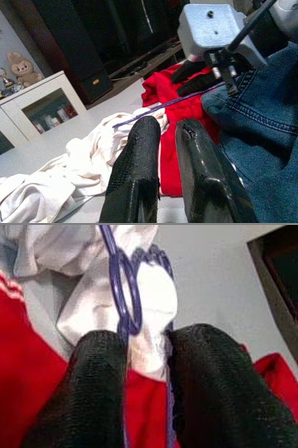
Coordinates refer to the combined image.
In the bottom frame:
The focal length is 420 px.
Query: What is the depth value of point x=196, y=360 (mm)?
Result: 83
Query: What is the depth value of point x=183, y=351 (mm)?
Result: 89
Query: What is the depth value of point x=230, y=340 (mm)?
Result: 90
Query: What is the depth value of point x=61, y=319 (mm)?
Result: 216
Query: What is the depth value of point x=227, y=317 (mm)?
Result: 453
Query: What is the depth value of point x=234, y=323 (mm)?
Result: 466
